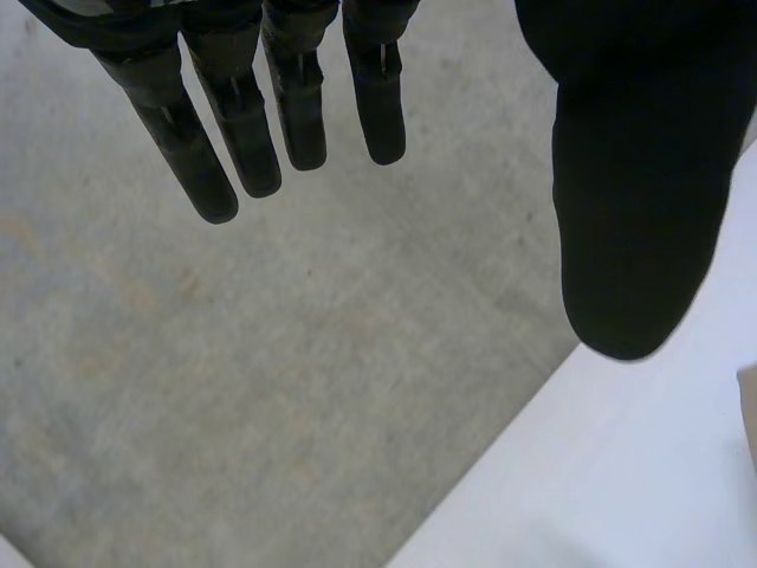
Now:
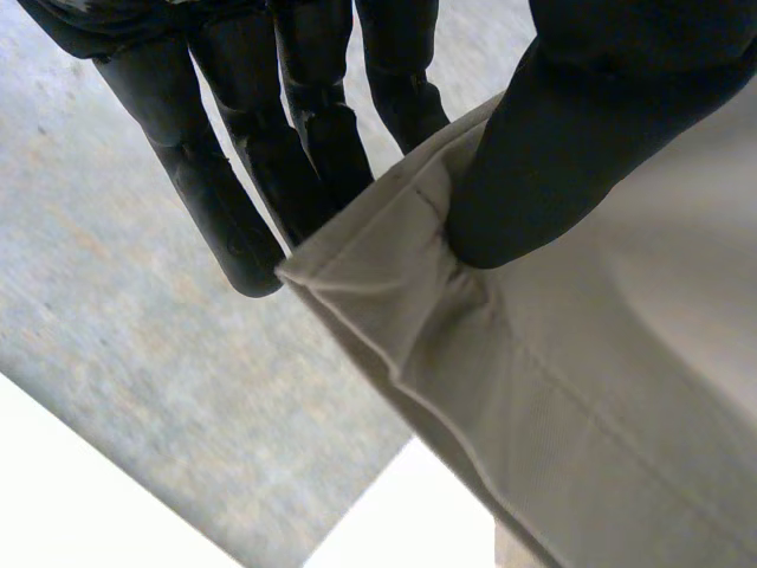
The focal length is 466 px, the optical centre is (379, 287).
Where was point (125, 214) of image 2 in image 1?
[69, 199]
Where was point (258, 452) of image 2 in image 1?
[213, 528]
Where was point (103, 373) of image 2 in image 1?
[11, 405]
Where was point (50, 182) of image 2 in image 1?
out of view
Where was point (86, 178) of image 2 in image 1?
[25, 152]
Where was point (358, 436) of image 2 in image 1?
[354, 510]
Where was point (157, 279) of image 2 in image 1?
[101, 284]
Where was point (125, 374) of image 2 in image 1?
[42, 408]
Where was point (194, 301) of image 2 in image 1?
[146, 314]
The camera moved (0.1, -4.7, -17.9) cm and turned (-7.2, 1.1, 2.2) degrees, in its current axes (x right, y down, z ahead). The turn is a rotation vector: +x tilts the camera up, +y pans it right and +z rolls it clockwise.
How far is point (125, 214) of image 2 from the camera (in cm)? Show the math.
In image 1: (69, 199)
Lens distortion: small
Without the rotation = (69, 199) rotated by (7.2, -1.1, -2.2) degrees = (41, 148)
Disparity in x = 41 - 125 = -84 px
Pixels from centre = 41 - 379 = -338 px
Depth = (focal length * move right - pixels from centre * move ahead) / disparity = (466 * 0.1 - (-338) * (-17.9)) / (-84) = (46.6 - 6050.2) / (-84) = -6003.6 / (-84) = 71.5 cm
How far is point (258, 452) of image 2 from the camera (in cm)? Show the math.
In image 1: (213, 528)
Lens distortion: small
Without the rotation = (213, 528) rotated by (7.2, -1.1, -2.2) degrees = (220, 465)
Disparity in x = 220 - 258 = -38 px
Pixels from centre = 220 - 379 = -159 px
Depth = (focal length * move right - pixels from centre * move ahead) / disparity = (466 * 0.1 - (-159) * (-17.9)) / (-38) = (46.6 - 2846.1) / (-38) = -2799.5 / (-38) = 73.7 cm
